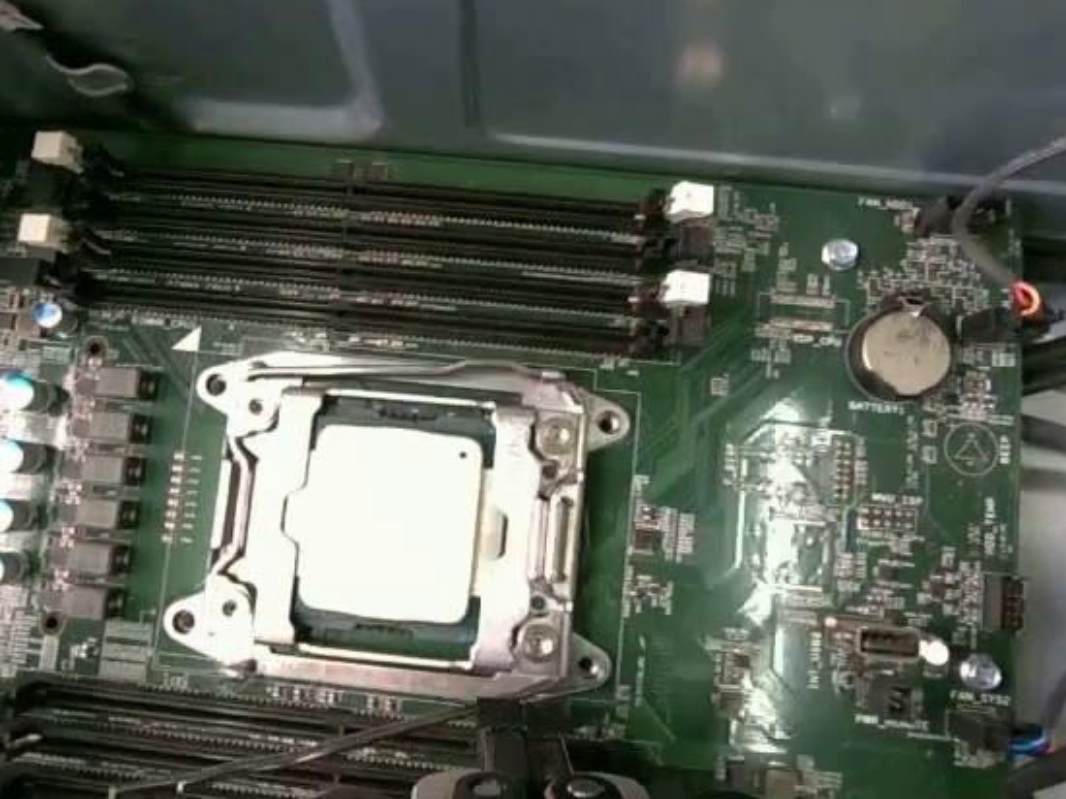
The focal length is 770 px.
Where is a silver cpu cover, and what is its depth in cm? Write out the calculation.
Position in the image: (398, 503)
Opposite edges: (218, 509), (575, 538)
Size in the image = √((575 − 218)² + (538 − 509)²) = 358 px
Real size ≈ 8.2 cm
Distance from the camera = focal length × real size ÷ size in the image = 770 × 8.2 ÷ 358 = 17.6 cm
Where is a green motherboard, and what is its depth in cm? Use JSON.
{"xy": [799, 538], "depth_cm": 17.7}
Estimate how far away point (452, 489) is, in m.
0.17
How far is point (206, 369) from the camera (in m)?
0.18
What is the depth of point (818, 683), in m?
0.17
